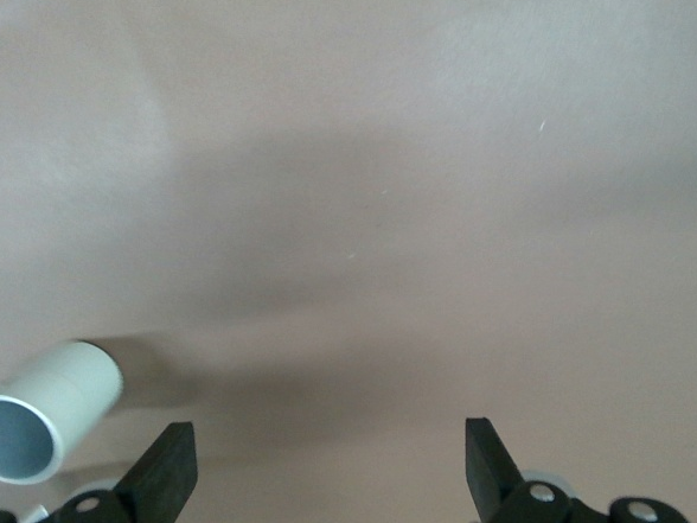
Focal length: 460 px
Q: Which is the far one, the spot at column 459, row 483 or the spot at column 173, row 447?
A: spot at column 459, row 483
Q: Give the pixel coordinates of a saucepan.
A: Can't see any saucepan
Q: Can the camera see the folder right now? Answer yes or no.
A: No
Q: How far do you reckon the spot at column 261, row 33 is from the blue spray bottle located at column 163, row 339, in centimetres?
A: Not found
